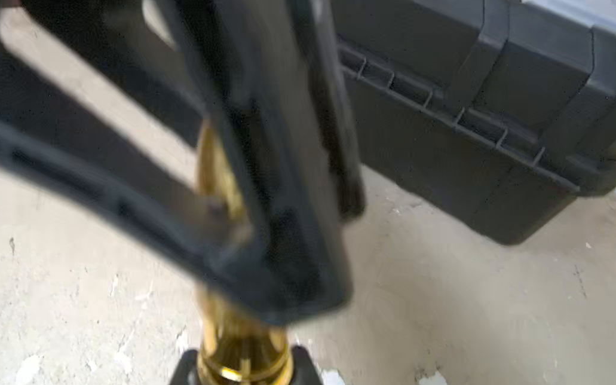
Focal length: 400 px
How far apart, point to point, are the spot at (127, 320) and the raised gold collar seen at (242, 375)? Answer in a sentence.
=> The distance from the spot at (127, 320) to the raised gold collar seen at (242, 375) is 0.241 metres.
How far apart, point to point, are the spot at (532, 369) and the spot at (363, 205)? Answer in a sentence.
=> The distance from the spot at (532, 369) to the spot at (363, 205) is 0.328 metres.
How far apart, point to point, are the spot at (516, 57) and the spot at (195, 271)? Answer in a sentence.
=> The distance from the spot at (516, 57) to the spot at (195, 271) is 0.305 metres.
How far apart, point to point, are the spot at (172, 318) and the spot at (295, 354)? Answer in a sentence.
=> The distance from the spot at (172, 318) to the spot at (295, 354) is 0.224 metres.
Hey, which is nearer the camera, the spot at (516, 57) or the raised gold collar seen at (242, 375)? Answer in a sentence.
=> Of the raised gold collar seen at (242, 375) and the spot at (516, 57), the one nearer the lens is the raised gold collar seen at (242, 375).
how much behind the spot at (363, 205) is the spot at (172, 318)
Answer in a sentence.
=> In this image, the spot at (172, 318) is behind the spot at (363, 205) by roughly 0.212 metres.
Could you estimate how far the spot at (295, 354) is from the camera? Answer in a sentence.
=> The estimated depth of the spot at (295, 354) from the camera is 0.095 metres.
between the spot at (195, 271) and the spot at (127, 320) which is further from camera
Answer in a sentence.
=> As for the spot at (195, 271) and the spot at (127, 320), the farther away is the spot at (127, 320).
